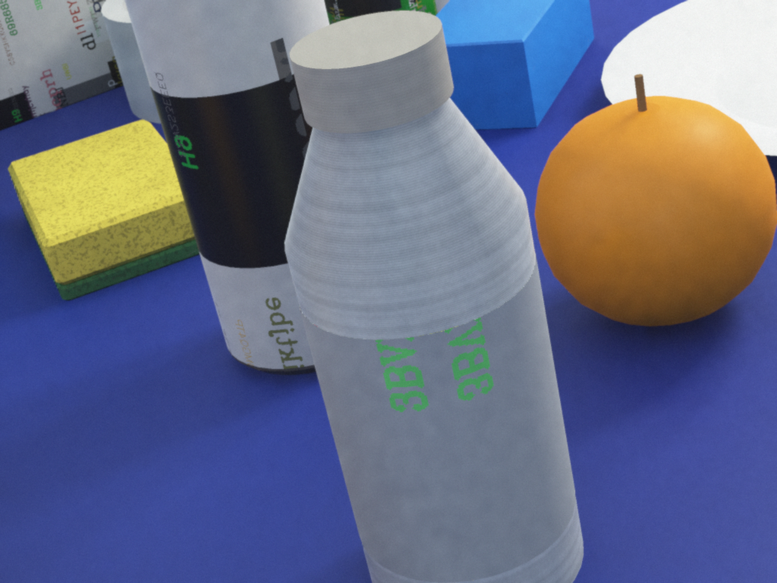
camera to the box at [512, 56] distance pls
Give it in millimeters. ~533 mm.
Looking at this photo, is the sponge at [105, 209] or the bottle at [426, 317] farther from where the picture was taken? The sponge.
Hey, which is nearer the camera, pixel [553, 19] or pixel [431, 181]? Pixel [431, 181].
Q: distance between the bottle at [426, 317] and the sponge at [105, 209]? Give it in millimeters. ~253 mm.
